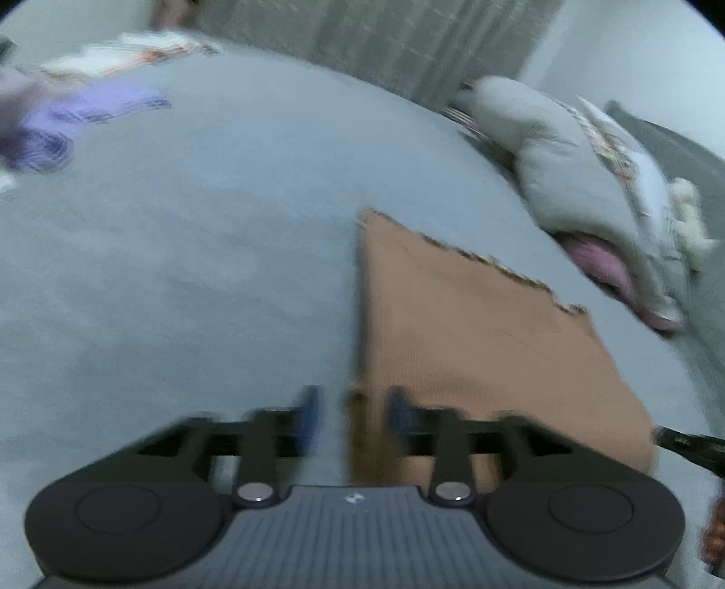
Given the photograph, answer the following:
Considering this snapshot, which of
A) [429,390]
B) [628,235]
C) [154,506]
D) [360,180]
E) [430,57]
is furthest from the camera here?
[430,57]

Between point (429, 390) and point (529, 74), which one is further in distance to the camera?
point (529, 74)

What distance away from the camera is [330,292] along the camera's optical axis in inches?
9.83

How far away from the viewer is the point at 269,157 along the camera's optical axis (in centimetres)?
36.3

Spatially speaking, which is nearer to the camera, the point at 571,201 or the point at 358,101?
the point at 571,201

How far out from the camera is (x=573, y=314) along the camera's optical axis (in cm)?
36.5

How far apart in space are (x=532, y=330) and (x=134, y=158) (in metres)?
0.438

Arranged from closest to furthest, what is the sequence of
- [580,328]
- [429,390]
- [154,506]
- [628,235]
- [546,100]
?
[154,506]
[429,390]
[580,328]
[628,235]
[546,100]

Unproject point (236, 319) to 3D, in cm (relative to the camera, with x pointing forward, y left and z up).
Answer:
(20.2, 7.4, -0.4)

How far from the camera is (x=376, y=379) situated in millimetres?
191

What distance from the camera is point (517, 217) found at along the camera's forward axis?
62.7 cm

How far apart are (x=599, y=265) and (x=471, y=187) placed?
325 millimetres

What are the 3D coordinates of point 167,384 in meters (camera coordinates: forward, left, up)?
(0.155, 0.099, -0.038)

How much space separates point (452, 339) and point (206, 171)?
28.0cm

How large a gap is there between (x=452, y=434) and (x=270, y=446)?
1.92 inches

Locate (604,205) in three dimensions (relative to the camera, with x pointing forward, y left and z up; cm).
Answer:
(55.4, -54.0, 23.1)

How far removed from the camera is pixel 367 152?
499 millimetres

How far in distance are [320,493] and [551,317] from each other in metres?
0.351

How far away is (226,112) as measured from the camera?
42.5 centimetres

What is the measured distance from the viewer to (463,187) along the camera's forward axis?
0.585 m

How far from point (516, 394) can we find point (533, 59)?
272.4cm

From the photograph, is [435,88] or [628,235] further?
[435,88]

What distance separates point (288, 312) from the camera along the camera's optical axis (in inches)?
8.75
